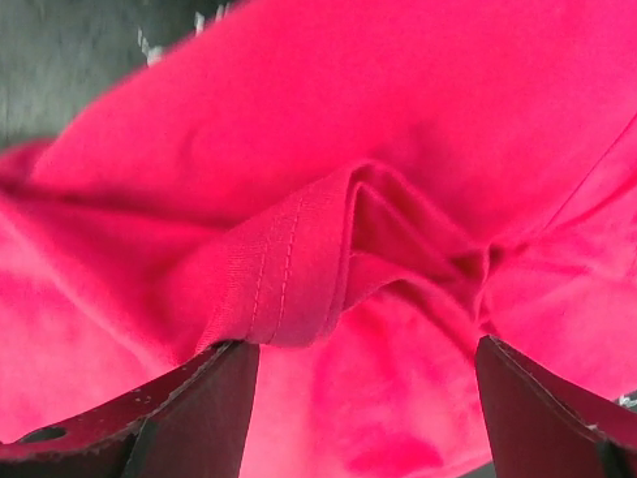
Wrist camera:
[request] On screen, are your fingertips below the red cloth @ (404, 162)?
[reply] yes
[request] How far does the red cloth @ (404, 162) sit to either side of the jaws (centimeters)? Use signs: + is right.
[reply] +1.3
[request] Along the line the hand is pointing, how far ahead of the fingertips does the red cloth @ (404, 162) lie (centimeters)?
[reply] 5.3
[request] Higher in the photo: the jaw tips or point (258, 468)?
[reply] the jaw tips
